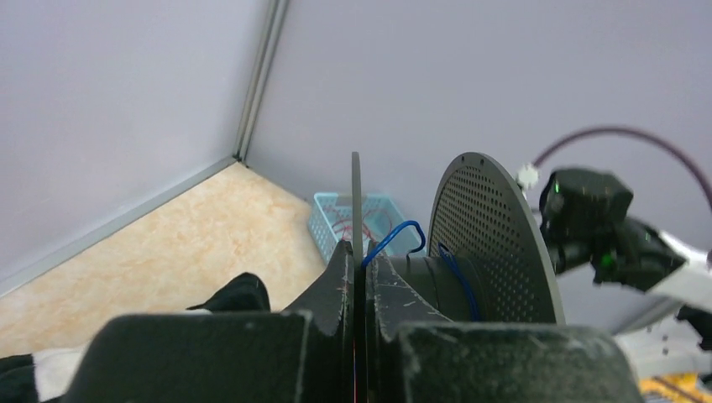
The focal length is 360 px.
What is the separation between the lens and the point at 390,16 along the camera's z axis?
718mm

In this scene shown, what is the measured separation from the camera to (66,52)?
17.07 inches

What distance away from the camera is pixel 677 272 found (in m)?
0.401

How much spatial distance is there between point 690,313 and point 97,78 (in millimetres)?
882

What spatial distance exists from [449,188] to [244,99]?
78.0 cm

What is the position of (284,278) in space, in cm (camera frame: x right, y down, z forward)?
(-14.9, 14.7, 69.4)

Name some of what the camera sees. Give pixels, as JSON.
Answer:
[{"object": "cable", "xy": [459, 277]}]

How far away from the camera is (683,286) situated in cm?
41.6

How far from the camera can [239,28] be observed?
0.706m

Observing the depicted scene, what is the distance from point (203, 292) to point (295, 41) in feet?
1.824

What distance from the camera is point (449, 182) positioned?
19.9cm

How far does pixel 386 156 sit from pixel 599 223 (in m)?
0.535

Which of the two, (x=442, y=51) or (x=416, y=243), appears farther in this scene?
(x=416, y=243)

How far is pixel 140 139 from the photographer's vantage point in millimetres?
623

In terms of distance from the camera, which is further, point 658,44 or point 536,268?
point 658,44

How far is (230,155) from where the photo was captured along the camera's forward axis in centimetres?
94.0

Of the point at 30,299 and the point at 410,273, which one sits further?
the point at 30,299

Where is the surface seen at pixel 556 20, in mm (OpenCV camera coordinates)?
(343, -320, 634)
